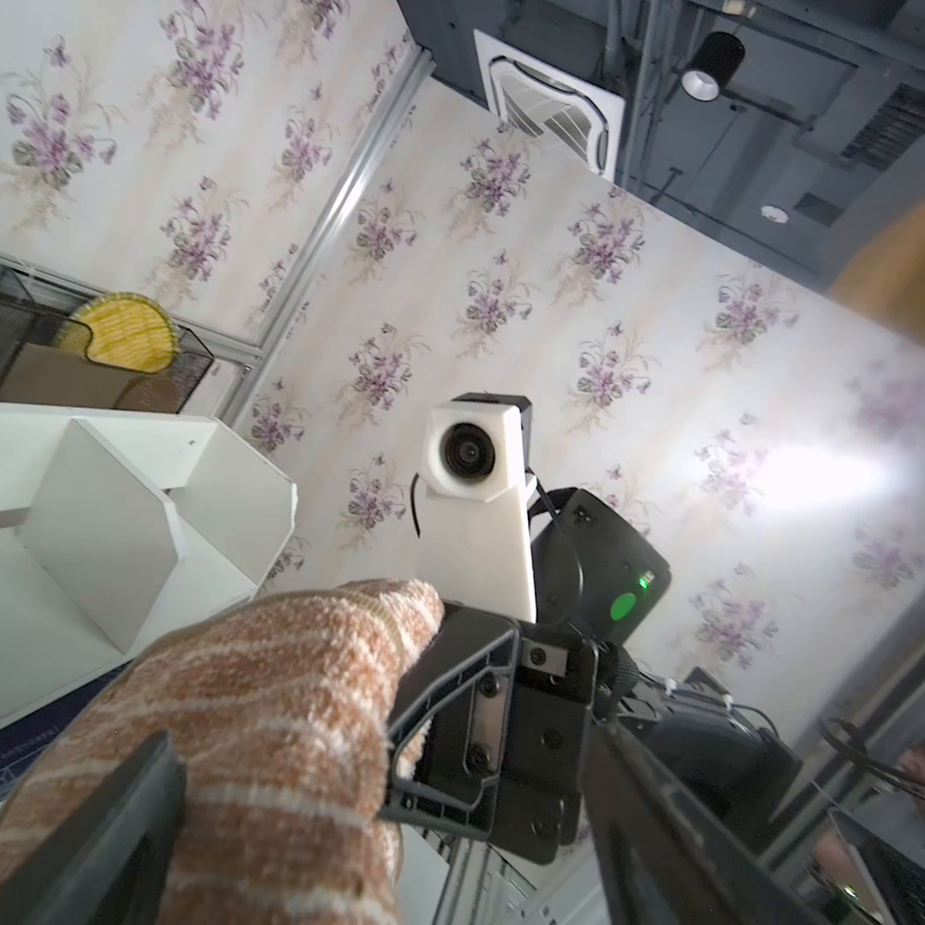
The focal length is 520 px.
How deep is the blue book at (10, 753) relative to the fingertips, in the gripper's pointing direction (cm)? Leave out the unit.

17.4

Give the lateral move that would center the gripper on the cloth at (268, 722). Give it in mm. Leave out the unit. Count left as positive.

24

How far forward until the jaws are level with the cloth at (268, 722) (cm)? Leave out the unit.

0.6

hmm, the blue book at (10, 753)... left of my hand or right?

left

